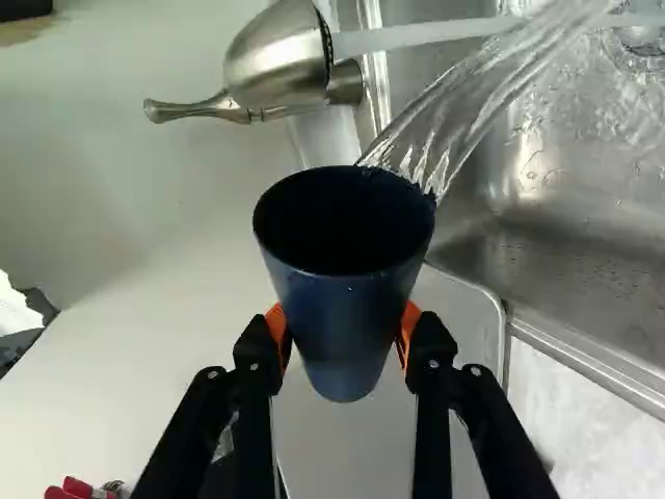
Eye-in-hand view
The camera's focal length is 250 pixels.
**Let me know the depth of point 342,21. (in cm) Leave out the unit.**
33.7

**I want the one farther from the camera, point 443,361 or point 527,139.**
point 527,139

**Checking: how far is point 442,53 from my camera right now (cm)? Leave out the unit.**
33.8

